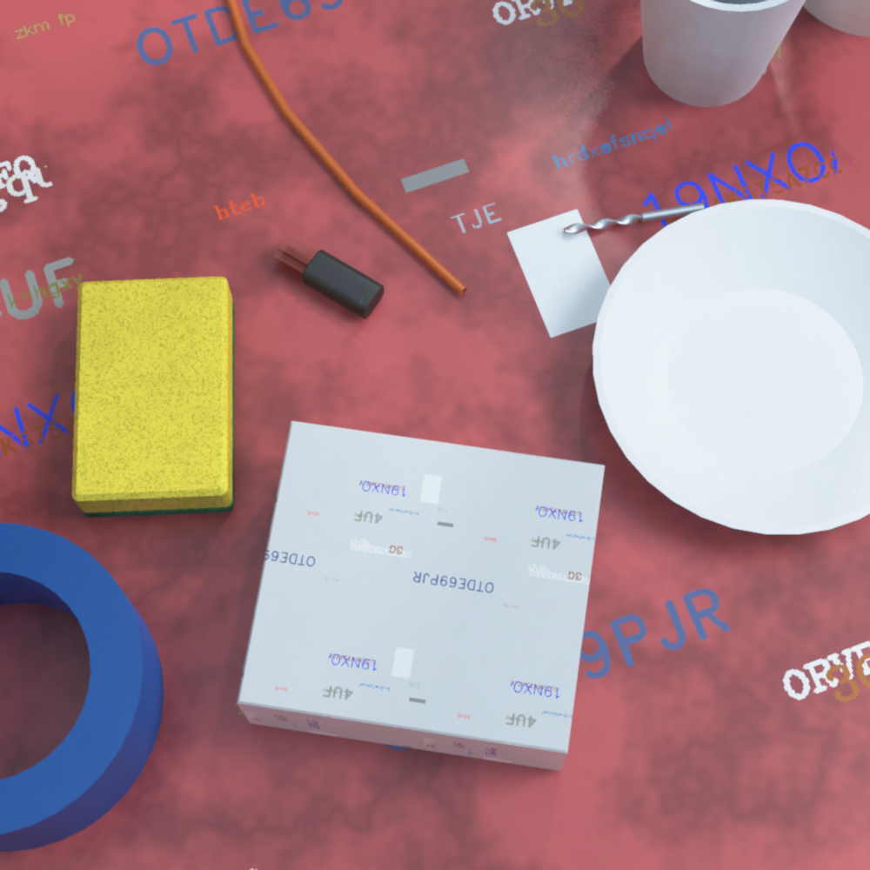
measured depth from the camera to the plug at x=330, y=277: 71.5 centimetres
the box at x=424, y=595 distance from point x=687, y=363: 15.4 centimetres
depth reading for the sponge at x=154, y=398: 68.4 centimetres
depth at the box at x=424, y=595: 63.8 centimetres
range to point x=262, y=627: 63.5 centimetres
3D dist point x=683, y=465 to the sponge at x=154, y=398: 20.7 centimetres
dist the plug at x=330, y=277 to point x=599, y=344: 11.3 centimetres
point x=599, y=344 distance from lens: 69.2 centimetres
